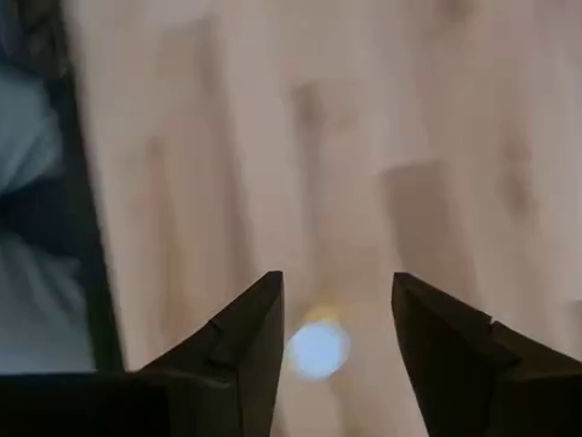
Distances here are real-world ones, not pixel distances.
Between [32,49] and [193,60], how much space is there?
117 millimetres

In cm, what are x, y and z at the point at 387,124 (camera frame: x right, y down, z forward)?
(6.1, -6.0, 24.7)

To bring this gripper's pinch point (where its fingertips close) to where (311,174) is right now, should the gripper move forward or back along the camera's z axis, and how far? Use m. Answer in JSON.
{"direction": "forward", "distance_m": 0.143}

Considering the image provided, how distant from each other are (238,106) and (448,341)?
220mm

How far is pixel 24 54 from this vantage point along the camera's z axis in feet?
0.91

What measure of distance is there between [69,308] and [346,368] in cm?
18.8

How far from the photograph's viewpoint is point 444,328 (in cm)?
7.2

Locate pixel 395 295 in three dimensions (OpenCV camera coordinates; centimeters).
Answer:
(2.7, 2.0, 10.0)

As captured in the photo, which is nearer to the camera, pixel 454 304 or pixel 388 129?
pixel 454 304

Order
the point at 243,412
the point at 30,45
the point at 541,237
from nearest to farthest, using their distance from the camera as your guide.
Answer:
1. the point at 243,412
2. the point at 541,237
3. the point at 30,45

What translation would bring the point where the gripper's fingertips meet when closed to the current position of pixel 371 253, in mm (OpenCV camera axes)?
(36, 3, 136)

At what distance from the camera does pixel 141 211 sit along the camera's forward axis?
0.26 m

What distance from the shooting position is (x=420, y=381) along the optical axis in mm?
85

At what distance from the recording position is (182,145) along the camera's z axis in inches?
10.32

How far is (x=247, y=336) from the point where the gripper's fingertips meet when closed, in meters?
0.05

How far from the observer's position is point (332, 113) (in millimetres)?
251

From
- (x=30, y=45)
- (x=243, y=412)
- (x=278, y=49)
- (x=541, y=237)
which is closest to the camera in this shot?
(x=243, y=412)

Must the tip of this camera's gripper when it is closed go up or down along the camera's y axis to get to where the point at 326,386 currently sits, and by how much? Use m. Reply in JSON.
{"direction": "down", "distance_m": 0.086}

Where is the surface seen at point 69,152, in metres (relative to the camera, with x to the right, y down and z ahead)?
(-0.151, -0.045, 0.272)

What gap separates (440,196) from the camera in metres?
0.24

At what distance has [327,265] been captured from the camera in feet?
0.81

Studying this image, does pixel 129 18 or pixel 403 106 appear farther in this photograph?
pixel 129 18

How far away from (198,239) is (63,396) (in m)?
0.23

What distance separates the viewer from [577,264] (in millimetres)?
230

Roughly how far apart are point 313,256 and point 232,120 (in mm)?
103

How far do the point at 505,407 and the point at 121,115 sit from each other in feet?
0.90

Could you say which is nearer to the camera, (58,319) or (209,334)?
(209,334)
